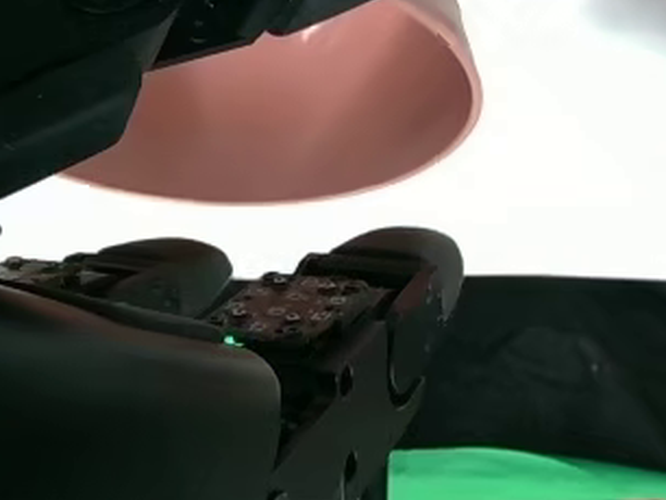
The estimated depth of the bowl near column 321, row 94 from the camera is 26 centimeters.
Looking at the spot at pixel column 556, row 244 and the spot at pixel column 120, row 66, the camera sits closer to the spot at pixel column 120, row 66.
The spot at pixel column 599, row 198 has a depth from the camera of 41 centimeters.
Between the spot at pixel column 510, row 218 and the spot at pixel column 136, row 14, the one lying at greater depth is the spot at pixel column 510, row 218.
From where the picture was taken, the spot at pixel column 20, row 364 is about 7 centimeters away.
